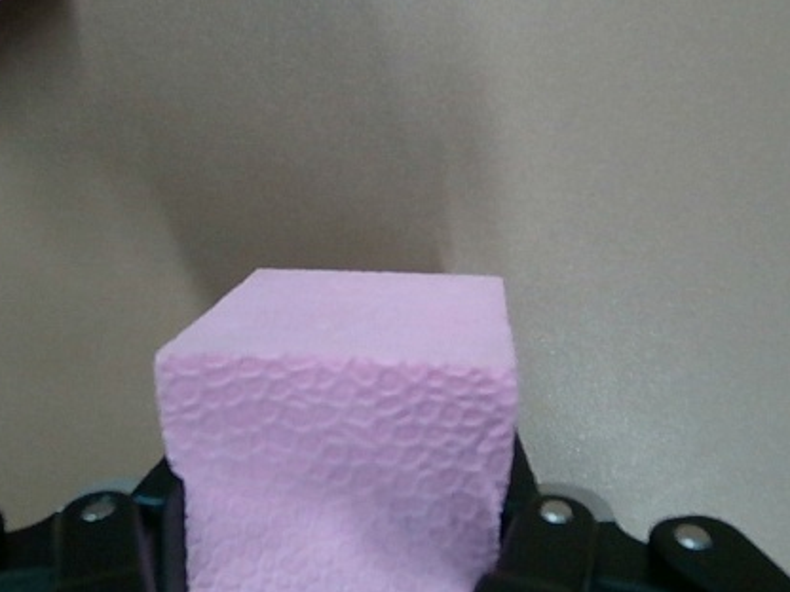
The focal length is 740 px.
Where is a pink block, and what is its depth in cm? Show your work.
Pixel: (340, 405)
Edge pixels: (168, 453), (509, 453)
Span in pixels = 509 - 168 = 341 px
Actual span: about 5.6 cm
Distance = focal length * actual span / span in pixels = 740 * 5.6 / 341 = 12.2 cm
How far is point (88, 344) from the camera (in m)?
0.218
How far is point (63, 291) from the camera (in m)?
0.216
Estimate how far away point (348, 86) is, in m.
0.207
